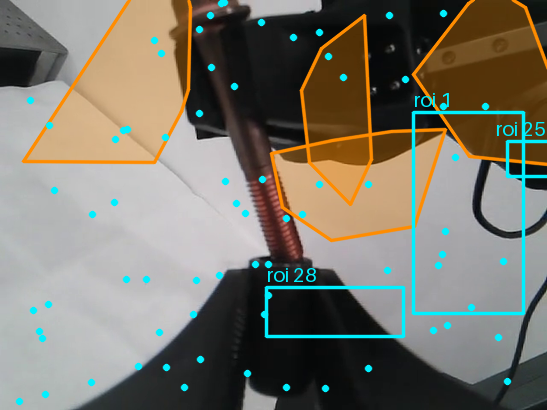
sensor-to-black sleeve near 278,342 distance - 10.4 cm
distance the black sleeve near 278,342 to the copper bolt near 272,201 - 3.5 cm
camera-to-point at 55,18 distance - 78.7 cm
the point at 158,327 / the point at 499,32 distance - 47.7 cm
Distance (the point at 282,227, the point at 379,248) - 64.7 cm
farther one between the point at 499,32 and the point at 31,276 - the point at 31,276
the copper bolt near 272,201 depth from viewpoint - 11.1 cm
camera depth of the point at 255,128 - 11.0 cm
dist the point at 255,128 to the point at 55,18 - 83.9 cm
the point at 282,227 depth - 11.2 cm
